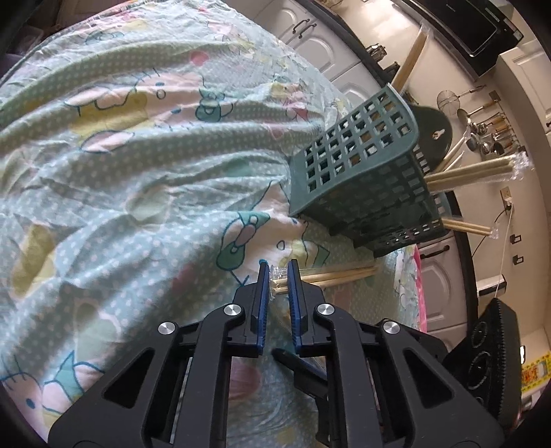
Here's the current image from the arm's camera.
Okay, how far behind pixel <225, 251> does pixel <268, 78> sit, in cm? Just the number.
12.3
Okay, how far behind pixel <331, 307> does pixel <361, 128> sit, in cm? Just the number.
6.9
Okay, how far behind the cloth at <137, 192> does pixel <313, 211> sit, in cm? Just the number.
8.0
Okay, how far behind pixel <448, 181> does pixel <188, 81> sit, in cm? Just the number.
2.0
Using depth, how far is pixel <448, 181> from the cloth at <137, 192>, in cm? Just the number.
21.1
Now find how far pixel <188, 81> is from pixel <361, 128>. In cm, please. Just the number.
15.1
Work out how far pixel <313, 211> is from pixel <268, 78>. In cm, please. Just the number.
19.6
